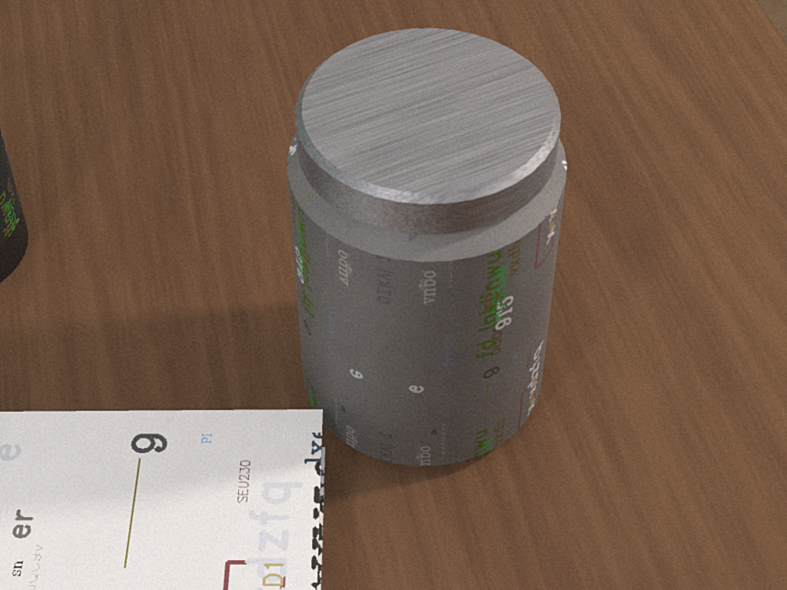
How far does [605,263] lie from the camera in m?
0.506

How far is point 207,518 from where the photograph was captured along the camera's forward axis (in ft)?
1.343

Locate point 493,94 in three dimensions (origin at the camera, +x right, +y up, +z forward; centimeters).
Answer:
(2.7, 5.4, 38.5)

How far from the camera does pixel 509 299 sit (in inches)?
15.48

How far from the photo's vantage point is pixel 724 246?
511mm

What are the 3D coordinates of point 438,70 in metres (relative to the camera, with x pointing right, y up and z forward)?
(0.012, 0.062, 0.393)

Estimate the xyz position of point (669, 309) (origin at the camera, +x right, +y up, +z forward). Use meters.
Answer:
(0.095, -0.005, 0.491)

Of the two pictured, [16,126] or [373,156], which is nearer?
[373,156]

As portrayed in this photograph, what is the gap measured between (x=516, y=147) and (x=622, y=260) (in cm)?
14.7

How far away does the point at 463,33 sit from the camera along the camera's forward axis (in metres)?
0.404

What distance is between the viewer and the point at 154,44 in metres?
0.590

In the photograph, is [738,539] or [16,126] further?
[16,126]

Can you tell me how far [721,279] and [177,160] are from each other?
0.208m

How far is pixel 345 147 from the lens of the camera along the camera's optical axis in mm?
371

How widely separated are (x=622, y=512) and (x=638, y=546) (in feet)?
0.042

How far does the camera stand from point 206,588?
394mm

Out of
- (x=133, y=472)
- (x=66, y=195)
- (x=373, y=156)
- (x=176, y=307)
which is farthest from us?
(x=66, y=195)

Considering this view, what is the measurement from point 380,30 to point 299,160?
22.5 cm

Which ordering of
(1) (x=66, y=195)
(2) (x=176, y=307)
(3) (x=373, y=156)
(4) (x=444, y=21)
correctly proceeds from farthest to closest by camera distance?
(4) (x=444, y=21) > (1) (x=66, y=195) > (2) (x=176, y=307) > (3) (x=373, y=156)

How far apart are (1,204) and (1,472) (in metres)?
0.106

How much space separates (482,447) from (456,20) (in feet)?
0.755

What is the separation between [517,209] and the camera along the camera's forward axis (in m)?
0.373

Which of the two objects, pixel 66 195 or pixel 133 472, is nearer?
pixel 133 472
